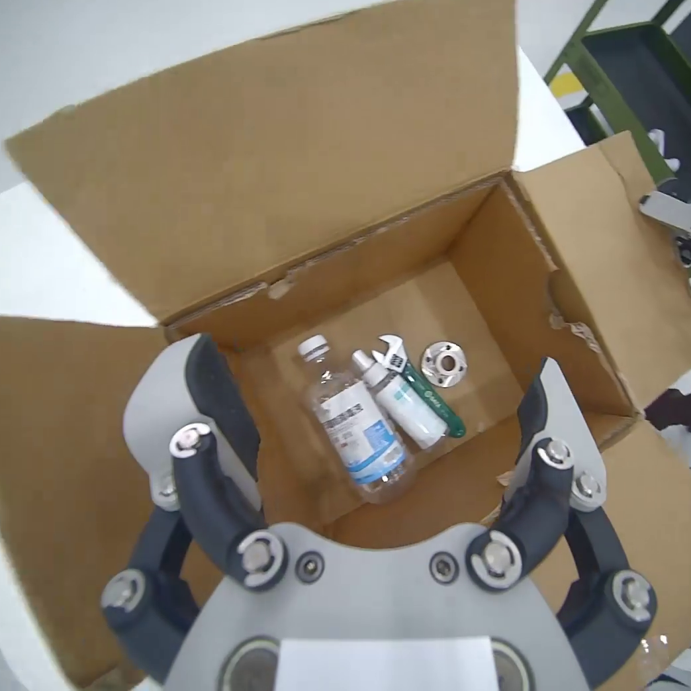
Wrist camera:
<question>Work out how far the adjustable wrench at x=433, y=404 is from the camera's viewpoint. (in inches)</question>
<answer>Approximately 14.9in.</answer>
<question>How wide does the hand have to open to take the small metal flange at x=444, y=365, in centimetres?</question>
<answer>Approximately 5.7cm.</answer>
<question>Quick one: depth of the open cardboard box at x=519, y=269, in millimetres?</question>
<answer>Approximately 307mm.</answer>
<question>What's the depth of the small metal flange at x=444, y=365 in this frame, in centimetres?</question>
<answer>Approximately 38.9cm.</answer>
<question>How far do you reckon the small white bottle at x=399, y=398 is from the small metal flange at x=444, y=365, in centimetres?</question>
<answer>Approximately 8.1cm.</answer>
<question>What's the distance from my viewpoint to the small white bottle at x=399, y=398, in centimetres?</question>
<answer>Approximately 34.4cm.</answer>
